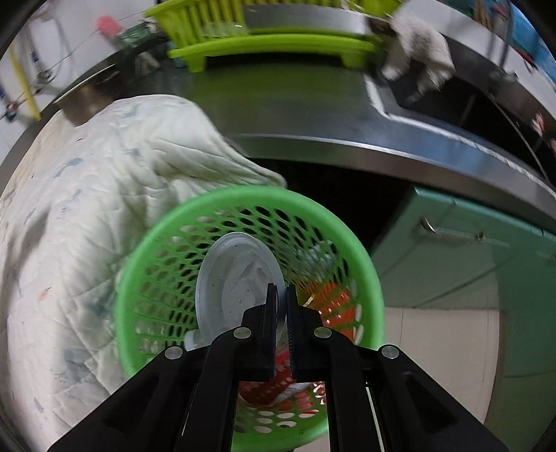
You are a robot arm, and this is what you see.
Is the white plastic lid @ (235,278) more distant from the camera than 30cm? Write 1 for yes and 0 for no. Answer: 0
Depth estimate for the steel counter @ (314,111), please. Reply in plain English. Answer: Relative to the camera, the steel counter @ (314,111) sits at a depth of 21.5cm.
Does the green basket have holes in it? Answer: Yes, it does.
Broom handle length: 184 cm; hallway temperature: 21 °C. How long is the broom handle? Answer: 184 cm
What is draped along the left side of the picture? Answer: It is a white quilted cloth with a faint floral pattern.
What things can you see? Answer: I can see a black gripper, a clear round lid-like object, green perforated baskets, a white patterned cloth, a metal counter and a tiled floor.
